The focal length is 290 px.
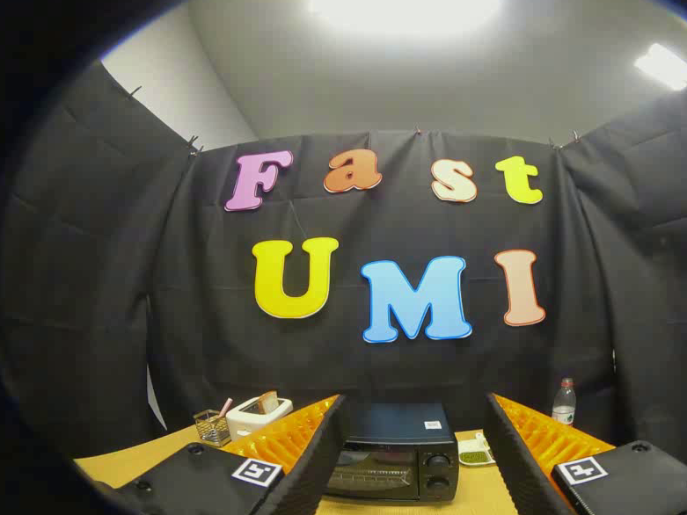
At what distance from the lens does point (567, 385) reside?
0.45 meters

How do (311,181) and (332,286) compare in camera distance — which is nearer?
(332,286)

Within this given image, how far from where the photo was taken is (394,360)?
0.82 meters

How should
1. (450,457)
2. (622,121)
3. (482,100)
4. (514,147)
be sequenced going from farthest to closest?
(482,100), (514,147), (622,121), (450,457)

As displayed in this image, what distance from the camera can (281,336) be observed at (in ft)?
2.98

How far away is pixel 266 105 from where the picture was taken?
83.03 inches

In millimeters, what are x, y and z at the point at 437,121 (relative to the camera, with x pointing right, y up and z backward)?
(649, 1254, -1959)

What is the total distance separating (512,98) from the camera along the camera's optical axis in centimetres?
160.6

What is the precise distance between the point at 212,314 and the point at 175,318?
19.3 centimetres

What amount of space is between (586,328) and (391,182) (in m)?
0.95

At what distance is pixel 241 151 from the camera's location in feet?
4.21

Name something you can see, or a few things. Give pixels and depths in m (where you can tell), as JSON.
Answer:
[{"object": "black toaster oven", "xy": [396, 460], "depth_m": 0.332}, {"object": "small wire holder", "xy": [211, 426]}, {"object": "plastic bottle", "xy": [565, 402], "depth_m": 0.428}, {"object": "white toaster", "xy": [254, 419], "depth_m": 0.510}]

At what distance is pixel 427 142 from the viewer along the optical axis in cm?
114.9

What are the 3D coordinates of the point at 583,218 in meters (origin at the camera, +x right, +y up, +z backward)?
(0.906, 0.212, -0.828)

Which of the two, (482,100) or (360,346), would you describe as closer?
(360,346)

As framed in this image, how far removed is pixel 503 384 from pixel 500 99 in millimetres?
2195

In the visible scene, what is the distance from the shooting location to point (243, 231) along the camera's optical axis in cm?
108.7

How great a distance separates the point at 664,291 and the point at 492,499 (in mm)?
834
